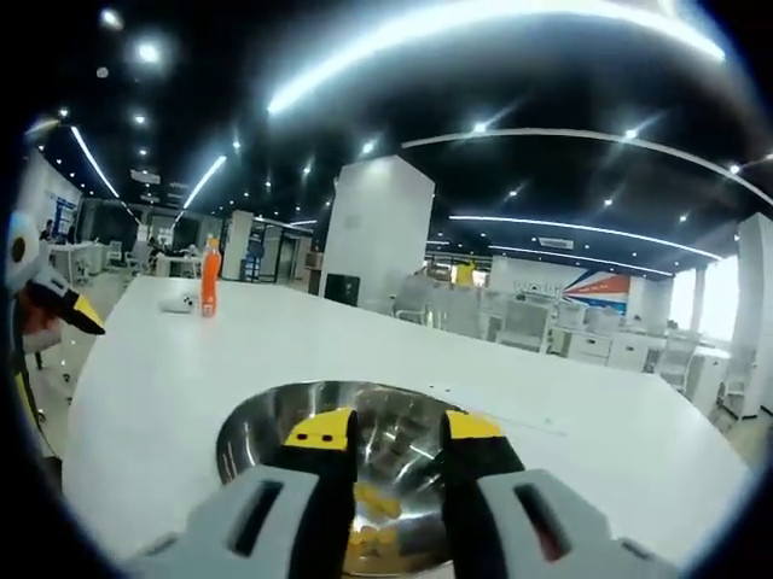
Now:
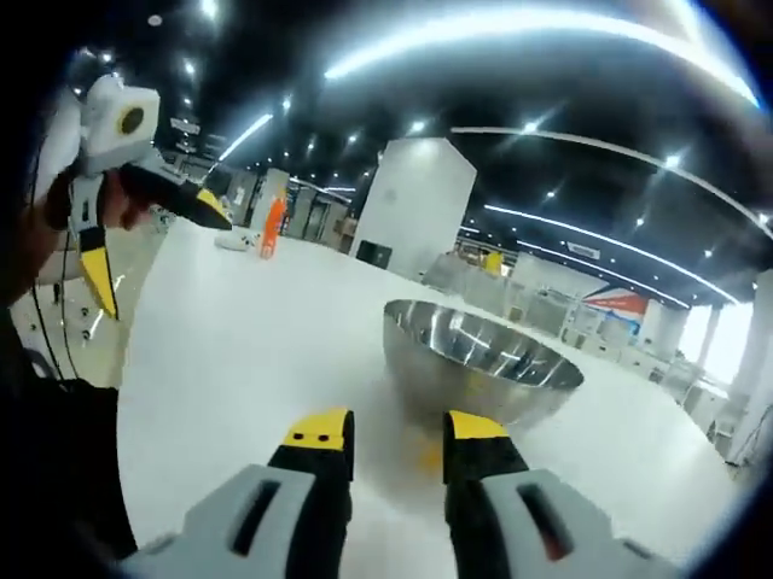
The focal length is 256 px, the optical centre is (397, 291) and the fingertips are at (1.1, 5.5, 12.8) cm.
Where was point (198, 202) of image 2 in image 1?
[76, 311]
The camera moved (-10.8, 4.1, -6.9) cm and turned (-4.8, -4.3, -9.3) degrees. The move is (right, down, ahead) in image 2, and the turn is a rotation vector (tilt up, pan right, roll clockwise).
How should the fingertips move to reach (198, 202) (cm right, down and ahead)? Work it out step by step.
In image 1: (76, 311)
Lens distortion: too large to triangulate
Estimated depth ≈ 16.8 cm
Right of the camera ≈ -18.0 cm
Down from the camera ≈ -8.1 cm
From the fingertips = (right, down, depth) − fingertips = (-18.0, -8.1, 16.8) − (1.1, 5.5, 12.8) = (-19.1, -13.6, 4.0) cm
Between the fingers? no
